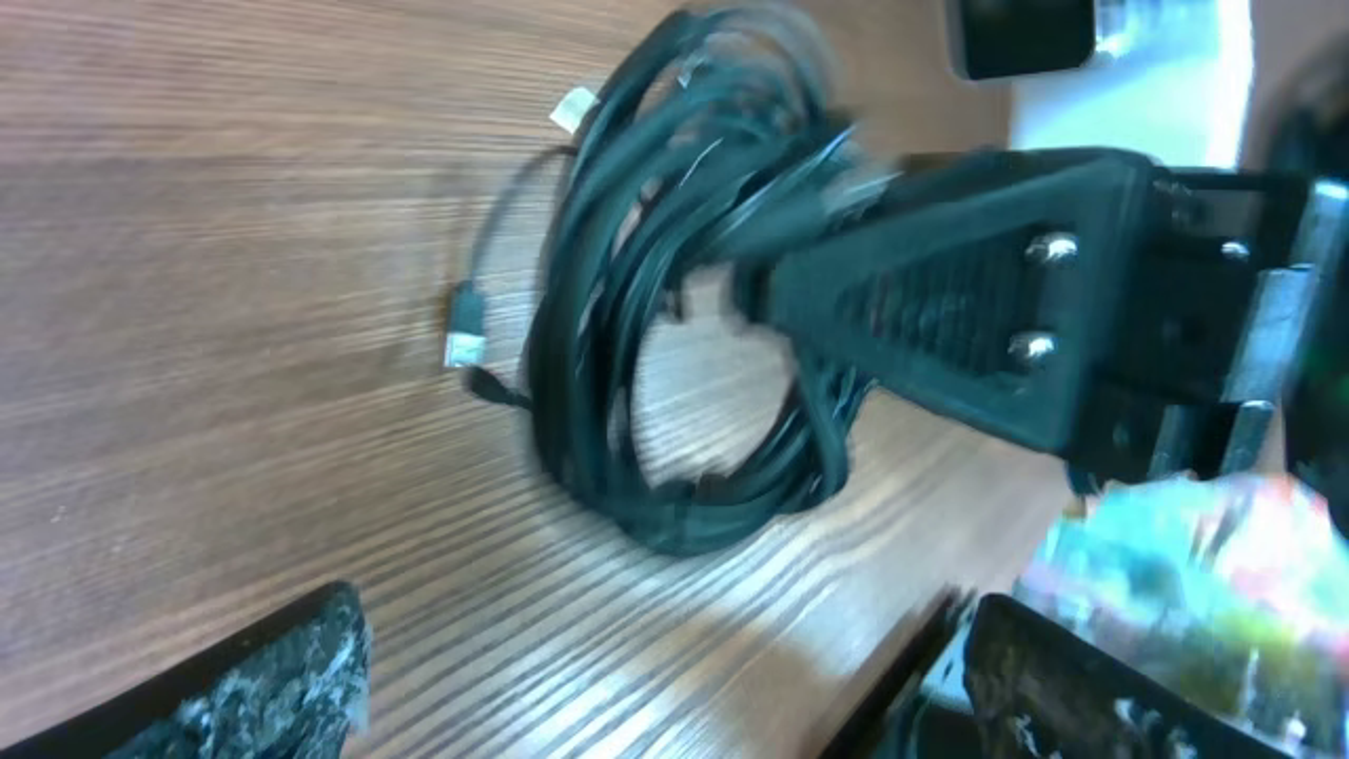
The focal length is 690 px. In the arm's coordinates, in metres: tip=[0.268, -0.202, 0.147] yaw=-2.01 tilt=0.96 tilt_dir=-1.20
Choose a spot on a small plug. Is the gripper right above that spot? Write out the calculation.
Small plug: at (466, 336)
Going straight down, the gripper lands at: (302, 553)
Gap right in the image ≈ 0.050 m
Gap up in the image ≈ 0.078 m
Image right, in the arm's axes = (cos(yaw), sin(yaw)) = (cos(-2.01), sin(-2.01)) = (-0.425, -0.905)
Image up, in the arm's axes = (-sin(yaw), cos(yaw)) = (0.905, -0.425)
Move = gap right * image right + gap up * image up = 0.050 * (-0.425, -0.905) + 0.078 * (0.905, -0.425) = (0.049, -0.078) m
New position = tip + move = (0.268, -0.202) + (0.049, -0.078) = (0.317, -0.280) m
Length of the move = sqrt(0.049^2 + (-0.078)^2) = 0.092 m
Lined up (within 0.02 m)? 0.092 >= 0.02, so no
